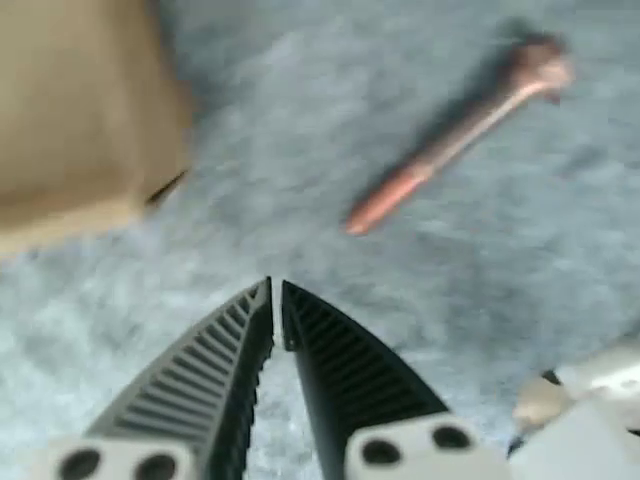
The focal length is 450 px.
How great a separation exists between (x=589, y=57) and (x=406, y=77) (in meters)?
0.05

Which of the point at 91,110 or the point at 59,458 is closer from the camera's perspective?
the point at 59,458

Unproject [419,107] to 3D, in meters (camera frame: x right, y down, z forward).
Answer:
(0.032, -0.038, 0.134)

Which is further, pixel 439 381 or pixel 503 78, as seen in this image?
pixel 439 381

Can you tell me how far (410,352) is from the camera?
18.1cm

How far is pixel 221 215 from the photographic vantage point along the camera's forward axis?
14.8 centimetres

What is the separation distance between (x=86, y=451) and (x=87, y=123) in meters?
0.09

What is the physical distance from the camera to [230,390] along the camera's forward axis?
0.09 meters

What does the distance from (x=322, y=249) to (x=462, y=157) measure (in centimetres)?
5.4

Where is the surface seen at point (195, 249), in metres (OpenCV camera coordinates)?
(-0.039, 0.004, 0.153)

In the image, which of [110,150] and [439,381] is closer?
[110,150]

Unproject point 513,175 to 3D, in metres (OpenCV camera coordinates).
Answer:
(0.065, -0.020, 0.147)

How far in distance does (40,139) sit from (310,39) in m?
0.08

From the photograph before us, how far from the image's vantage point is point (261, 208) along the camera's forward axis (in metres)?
0.15

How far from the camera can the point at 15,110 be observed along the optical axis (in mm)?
124

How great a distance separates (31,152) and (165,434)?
0.10 m

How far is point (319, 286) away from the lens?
163 mm

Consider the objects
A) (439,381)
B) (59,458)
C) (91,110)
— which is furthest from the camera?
(439,381)

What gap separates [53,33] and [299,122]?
2.63 inches

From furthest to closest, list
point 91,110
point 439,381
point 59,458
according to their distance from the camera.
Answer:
point 439,381
point 91,110
point 59,458

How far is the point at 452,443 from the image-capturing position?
74 mm

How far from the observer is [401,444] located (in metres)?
0.07

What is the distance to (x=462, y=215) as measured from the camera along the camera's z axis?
153 millimetres
